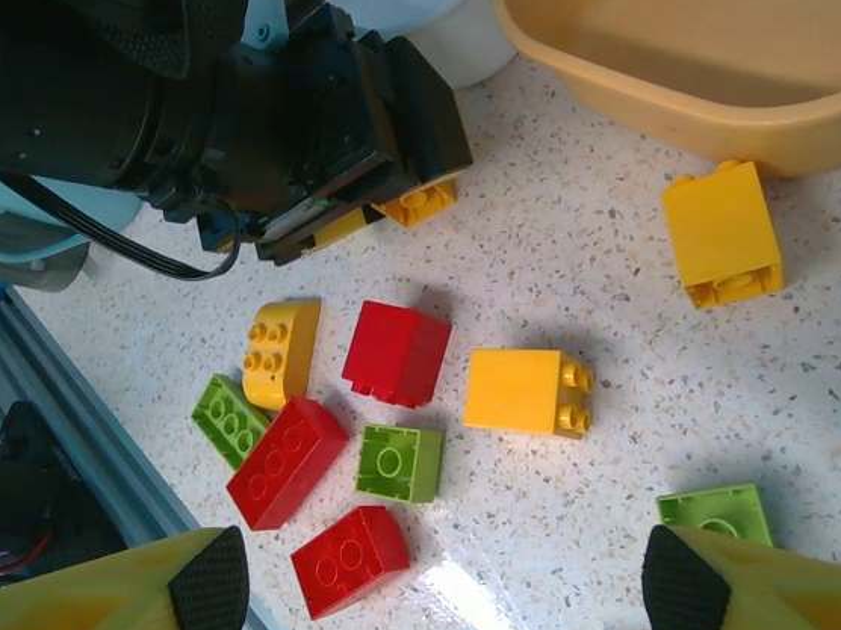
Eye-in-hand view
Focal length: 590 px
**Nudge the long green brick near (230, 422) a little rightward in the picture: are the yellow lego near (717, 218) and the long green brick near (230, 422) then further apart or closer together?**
closer together

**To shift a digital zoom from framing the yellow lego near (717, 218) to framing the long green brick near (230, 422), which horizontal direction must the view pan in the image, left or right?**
left

